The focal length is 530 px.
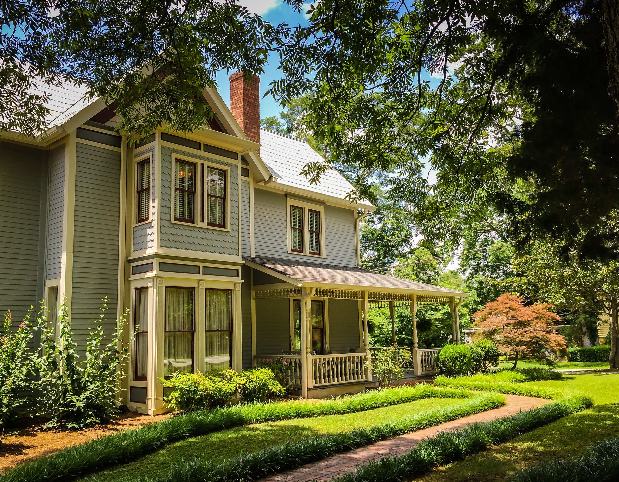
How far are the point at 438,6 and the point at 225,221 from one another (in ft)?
27.0

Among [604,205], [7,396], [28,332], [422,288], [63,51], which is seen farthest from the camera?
[422,288]

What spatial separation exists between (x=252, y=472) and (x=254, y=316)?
30.5 ft

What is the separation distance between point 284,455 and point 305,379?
23.2 ft

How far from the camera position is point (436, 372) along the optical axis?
19.3 m

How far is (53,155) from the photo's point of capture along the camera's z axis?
13141 millimetres

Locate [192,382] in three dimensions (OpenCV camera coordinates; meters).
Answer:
(-2.66, 3.22, 12.04)

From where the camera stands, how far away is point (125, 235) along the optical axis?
529 inches

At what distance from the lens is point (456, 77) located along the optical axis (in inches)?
983

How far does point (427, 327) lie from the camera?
2489 centimetres

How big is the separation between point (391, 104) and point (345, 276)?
8371 millimetres

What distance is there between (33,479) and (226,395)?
607 centimetres

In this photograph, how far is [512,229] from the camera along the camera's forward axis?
835 centimetres

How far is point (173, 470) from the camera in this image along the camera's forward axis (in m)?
6.55

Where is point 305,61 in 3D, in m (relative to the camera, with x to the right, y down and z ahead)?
(-0.06, -2.94, 8.66)

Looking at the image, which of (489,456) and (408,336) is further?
(408,336)

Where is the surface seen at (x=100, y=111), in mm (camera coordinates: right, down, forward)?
(-5247, -3258, 13289)

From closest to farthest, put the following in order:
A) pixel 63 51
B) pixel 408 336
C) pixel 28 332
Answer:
1. pixel 63 51
2. pixel 28 332
3. pixel 408 336

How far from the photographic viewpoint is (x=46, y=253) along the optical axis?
42.2ft

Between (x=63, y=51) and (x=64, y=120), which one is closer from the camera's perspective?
(x=63, y=51)

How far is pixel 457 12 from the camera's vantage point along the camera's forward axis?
8172mm

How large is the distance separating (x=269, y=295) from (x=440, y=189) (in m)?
6.94

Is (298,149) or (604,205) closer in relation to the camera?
(604,205)
